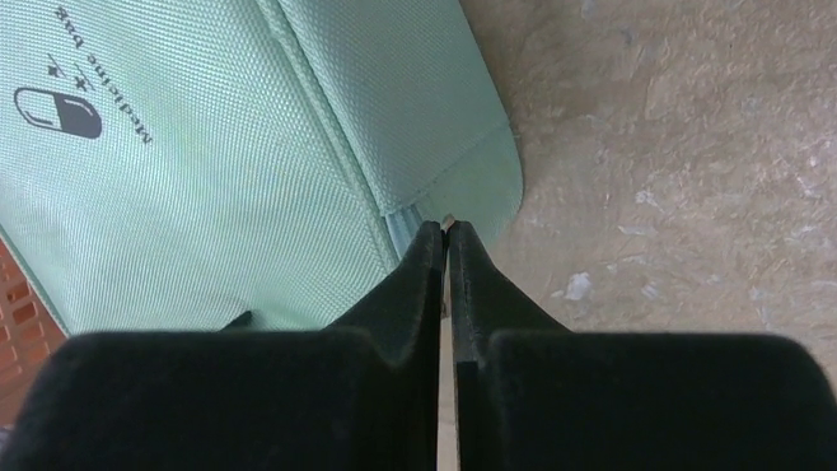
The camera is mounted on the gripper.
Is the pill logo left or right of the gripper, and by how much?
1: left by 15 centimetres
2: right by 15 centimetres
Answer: 1: left by 15 centimetres
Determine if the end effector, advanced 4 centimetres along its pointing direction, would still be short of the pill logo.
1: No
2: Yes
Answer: 2: Yes
